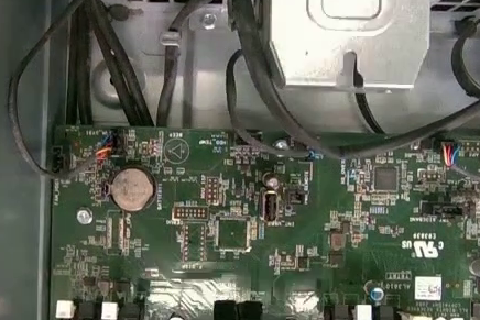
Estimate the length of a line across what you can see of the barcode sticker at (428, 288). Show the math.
True span ≈ 1.4 cm
Edges: (414, 288), (442, 288)
Span in pixels = 442 − 414 = 28 px
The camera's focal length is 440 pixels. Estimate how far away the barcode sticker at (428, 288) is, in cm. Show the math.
Distance from the camera = focal length × true span / span in pixels = 440 × 1.4 / 28 = 22.0 cm
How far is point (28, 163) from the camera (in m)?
0.179
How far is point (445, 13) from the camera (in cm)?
21.9
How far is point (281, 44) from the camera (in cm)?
13.0
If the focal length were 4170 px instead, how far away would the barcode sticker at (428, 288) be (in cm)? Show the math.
Distance from the camera = focal length × true span / span in pixels = 4170 × 1.4 / 28 = 208.5 cm
